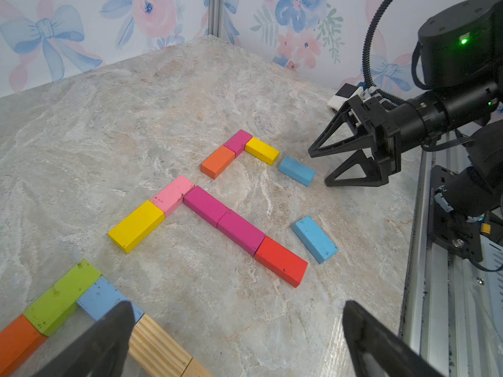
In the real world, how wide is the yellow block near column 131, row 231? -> 33 mm
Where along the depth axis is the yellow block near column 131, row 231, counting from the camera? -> 263 mm
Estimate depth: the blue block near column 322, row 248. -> 286 mm
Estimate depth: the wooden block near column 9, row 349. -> 185 mm
